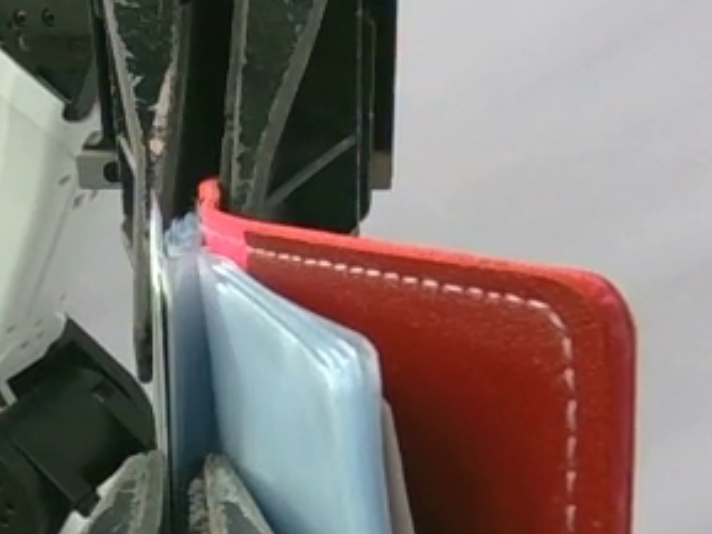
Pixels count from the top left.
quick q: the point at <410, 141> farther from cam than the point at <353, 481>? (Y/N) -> Y.
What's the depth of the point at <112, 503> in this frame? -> The distance between the lens and the point at <112, 503> is 0.117 metres.
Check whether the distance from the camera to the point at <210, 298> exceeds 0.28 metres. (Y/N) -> N.
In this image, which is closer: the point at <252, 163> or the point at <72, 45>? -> When the point at <252, 163> and the point at <72, 45> are compared by distance to the camera, the closer is the point at <252, 163>.
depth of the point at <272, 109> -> The depth at the point at <272, 109> is 0.213 metres.
